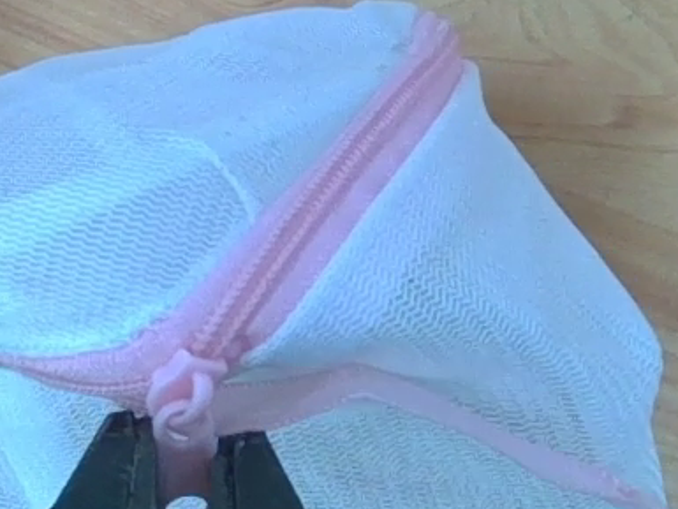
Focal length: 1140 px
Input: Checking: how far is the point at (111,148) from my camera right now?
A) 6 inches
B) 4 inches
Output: A) 6 inches
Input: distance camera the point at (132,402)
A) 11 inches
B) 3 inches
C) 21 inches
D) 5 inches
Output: D) 5 inches
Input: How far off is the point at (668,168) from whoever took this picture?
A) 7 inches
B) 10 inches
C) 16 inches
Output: B) 10 inches
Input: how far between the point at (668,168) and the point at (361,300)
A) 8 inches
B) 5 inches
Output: B) 5 inches
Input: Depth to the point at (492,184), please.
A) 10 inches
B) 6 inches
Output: B) 6 inches
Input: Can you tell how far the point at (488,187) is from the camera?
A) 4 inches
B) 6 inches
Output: B) 6 inches
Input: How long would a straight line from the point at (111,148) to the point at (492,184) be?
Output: 2 inches.
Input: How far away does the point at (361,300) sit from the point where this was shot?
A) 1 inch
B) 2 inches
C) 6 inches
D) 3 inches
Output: C) 6 inches
